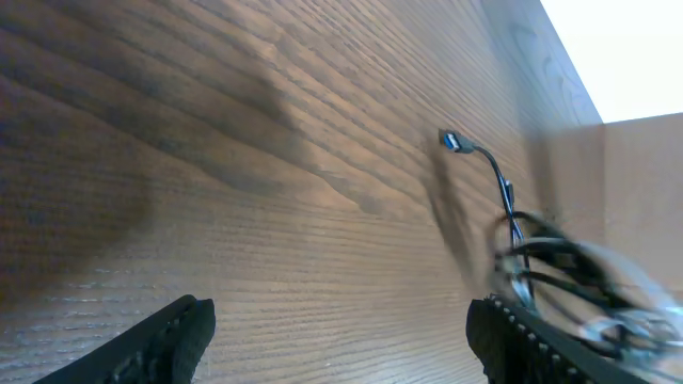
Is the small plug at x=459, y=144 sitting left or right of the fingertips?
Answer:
It's right for the small plug at x=459, y=144.
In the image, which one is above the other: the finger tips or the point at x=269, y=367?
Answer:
In the image, the finger tips are above the point at x=269, y=367.
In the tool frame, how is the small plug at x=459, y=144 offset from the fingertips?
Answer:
The gripper should go 3.9 inches right, 0.9 inches down and 8.4 inches forward.
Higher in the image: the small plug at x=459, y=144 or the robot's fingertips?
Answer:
In the image, the small plug at x=459, y=144 appears higher than the robot's fingertips.
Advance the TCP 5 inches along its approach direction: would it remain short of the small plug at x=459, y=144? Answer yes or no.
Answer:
yes
